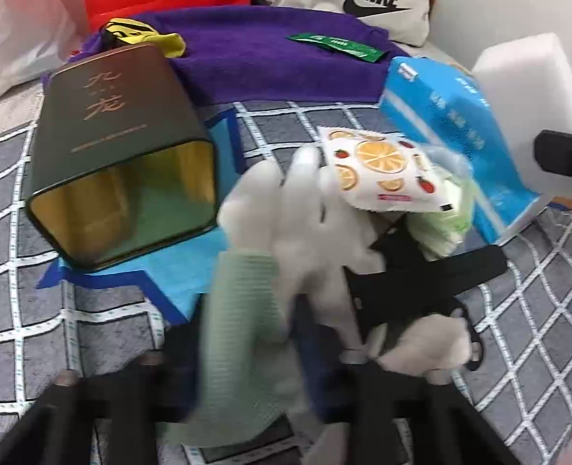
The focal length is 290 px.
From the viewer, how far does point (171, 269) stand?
13.0 centimetres

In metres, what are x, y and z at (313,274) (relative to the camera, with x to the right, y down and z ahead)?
(0.011, 0.017, 0.118)

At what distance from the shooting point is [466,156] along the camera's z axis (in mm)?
168

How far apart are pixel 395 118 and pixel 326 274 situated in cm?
17.6

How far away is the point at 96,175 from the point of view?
83 millimetres

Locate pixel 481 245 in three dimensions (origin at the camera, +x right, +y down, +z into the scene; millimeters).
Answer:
(135, 9, 168)

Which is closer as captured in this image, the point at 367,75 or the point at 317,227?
the point at 317,227

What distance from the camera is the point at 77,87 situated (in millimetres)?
107

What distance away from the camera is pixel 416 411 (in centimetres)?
6.6

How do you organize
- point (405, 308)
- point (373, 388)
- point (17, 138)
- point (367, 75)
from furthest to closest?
point (367, 75)
point (17, 138)
point (405, 308)
point (373, 388)

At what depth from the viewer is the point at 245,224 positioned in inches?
5.01

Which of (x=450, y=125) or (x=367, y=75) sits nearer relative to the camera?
(x=450, y=125)

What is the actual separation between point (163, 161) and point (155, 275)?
59mm

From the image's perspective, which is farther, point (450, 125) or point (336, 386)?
point (450, 125)

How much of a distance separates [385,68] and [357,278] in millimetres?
194

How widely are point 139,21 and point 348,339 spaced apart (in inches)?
15.47

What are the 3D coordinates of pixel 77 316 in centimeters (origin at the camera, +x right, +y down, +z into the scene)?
(-9.4, 3.9, 10.4)

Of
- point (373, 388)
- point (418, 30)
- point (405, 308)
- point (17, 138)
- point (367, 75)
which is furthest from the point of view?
point (418, 30)

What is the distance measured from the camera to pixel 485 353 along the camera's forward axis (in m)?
0.127

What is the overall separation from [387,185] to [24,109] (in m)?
0.337

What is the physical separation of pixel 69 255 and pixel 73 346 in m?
0.042

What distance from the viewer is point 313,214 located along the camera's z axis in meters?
0.129

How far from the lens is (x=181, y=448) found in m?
0.085
